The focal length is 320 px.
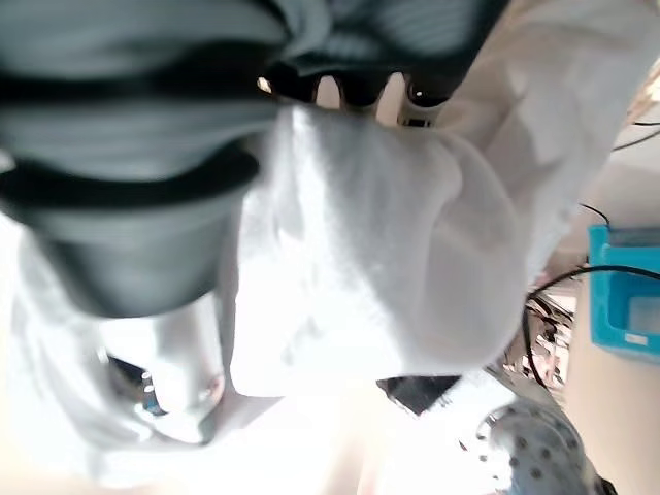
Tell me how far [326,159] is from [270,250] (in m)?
0.028

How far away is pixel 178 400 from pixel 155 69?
0.262ft

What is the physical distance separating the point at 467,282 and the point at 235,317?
82 millimetres

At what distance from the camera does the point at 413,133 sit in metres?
0.093

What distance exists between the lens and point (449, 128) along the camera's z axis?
0.145 metres

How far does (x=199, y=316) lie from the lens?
8.5cm

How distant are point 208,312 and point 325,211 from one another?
4.1 centimetres

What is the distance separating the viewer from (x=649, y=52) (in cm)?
14.0

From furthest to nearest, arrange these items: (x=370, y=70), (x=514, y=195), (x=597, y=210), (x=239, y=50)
1. (x=597, y=210)
2. (x=514, y=195)
3. (x=370, y=70)
4. (x=239, y=50)

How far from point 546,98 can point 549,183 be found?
0.037 metres

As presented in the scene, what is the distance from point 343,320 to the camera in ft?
0.286

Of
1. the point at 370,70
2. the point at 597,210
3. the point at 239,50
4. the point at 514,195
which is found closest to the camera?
the point at 239,50

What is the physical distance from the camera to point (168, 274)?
2.97 inches

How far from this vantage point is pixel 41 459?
0.089 meters

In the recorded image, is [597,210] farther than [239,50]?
Yes

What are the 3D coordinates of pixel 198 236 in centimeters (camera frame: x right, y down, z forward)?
(-2.6, -0.6, 7.3)

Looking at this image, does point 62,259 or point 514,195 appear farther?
point 514,195

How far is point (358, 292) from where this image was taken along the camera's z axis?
3.28 inches

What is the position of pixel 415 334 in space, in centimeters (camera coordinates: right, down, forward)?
(2.9, 2.0, 9.3)

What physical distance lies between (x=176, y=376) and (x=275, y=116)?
70mm

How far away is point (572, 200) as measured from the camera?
150 millimetres

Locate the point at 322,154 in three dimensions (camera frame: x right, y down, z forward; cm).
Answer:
(0.2, -2.8, 8.4)

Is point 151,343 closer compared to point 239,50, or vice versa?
point 239,50
